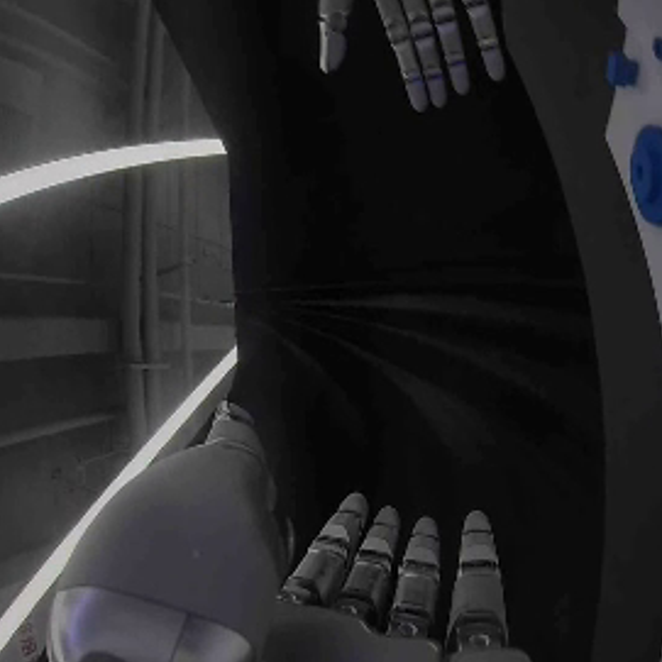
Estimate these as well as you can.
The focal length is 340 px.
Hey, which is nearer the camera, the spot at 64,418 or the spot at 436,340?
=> The spot at 436,340.
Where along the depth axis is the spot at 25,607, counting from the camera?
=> 27.4 in.
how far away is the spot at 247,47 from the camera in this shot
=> 39.9 in.
